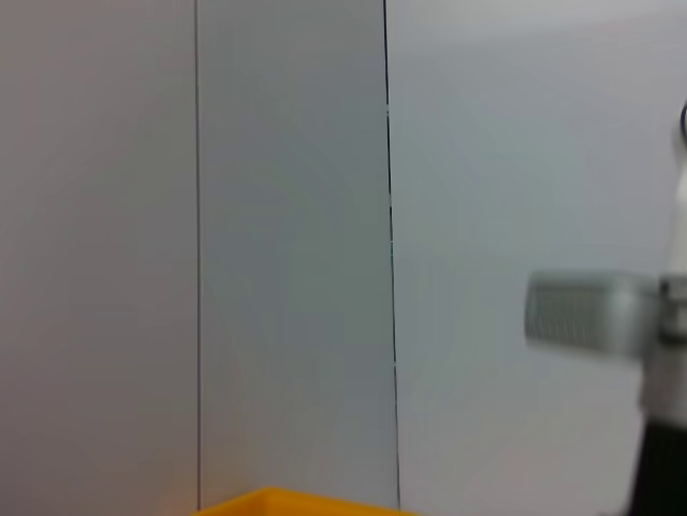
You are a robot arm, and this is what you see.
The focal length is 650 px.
<question>Please determine how far apart the pale grey panelled wall @ (291,215) and pixel (177,229) are. I need it in millimetres. Digits only.</question>
<answer>181</answer>
<question>Quick check: how far is pixel (632,79) from pixel (428,352), in millimetres? Digits only.</question>
<answer>441</answer>
<question>Given the pale grey panelled wall @ (291,215) and pixel (420,401), return the one closer to the camera.</question>
<answer>pale grey panelled wall @ (291,215)</answer>
<question>the depth at pixel (539,42), in millimetres? Digits only.</question>
<answer>874</answer>
